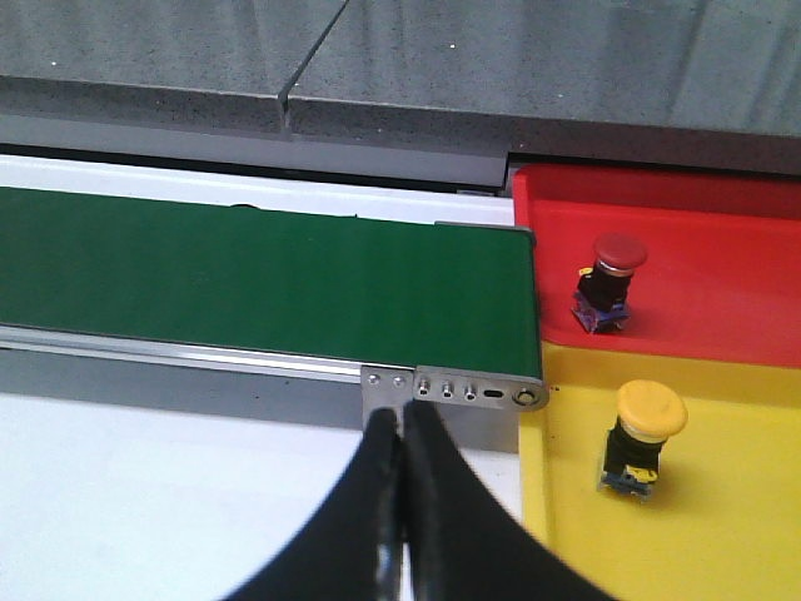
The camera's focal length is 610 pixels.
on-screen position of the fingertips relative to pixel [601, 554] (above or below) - Above
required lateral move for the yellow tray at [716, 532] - Right
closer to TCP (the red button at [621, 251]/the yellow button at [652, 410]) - The yellow button
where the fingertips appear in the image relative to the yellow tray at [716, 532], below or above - Above
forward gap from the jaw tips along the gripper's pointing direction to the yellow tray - 7.7 inches
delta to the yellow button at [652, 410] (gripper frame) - Right 5.4 inches, down 4.4 inches, forward 7.8 inches
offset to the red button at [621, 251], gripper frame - Right 6.1 inches, down 2.4 inches, forward 12.9 inches
